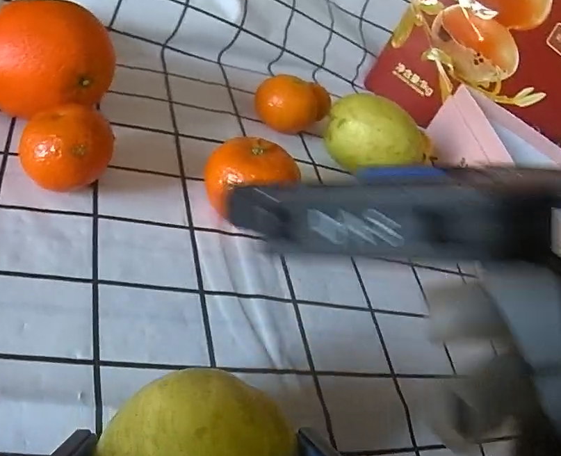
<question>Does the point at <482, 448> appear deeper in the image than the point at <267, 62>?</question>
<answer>no</answer>
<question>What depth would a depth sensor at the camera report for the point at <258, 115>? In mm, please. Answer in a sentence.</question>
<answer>I'd estimate 346 mm.</answer>
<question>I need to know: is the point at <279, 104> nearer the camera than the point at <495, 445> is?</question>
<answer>no</answer>
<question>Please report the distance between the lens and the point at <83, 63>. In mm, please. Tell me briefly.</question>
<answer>Somewhere near 224 mm.</answer>
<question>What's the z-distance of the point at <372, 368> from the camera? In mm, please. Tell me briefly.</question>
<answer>239 mm or so.</answer>
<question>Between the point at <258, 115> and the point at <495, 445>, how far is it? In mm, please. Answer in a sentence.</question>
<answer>I get 248 mm.</answer>
